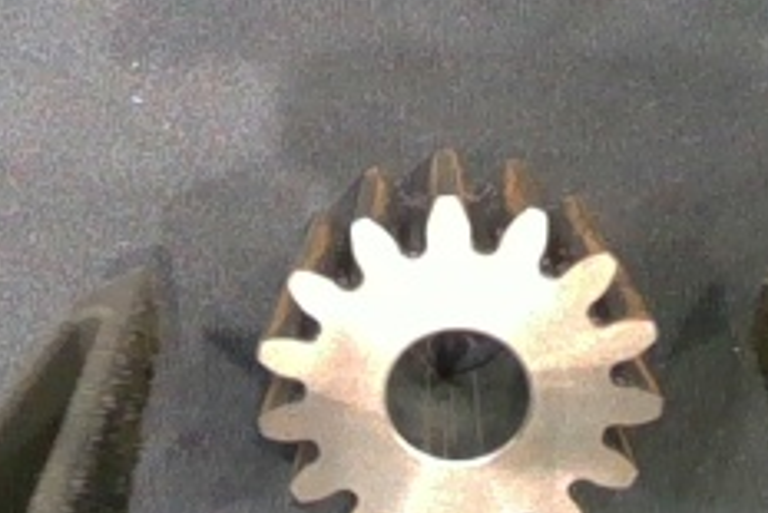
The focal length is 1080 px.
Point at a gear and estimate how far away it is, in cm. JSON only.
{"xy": [455, 302], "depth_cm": 10.8}
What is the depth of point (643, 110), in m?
0.124
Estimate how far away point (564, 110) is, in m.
0.124
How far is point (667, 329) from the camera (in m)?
0.133
